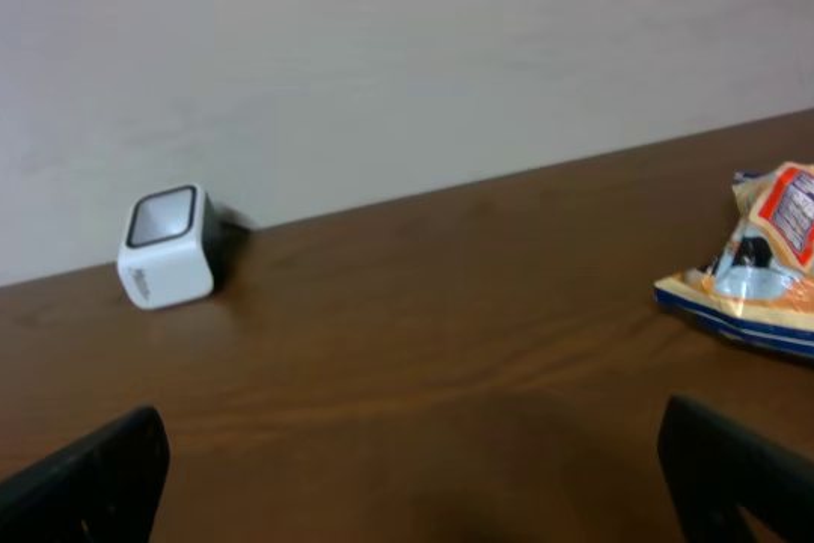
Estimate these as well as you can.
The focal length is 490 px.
[request] Looking at the gripper, is the snack bag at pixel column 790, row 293 off to its left or its right?
A) left B) right
[reply] B)
[request] how much further does the gripper need to advance to be level with the snack bag
A) 17 centimeters B) 25 centimeters
[reply] A)
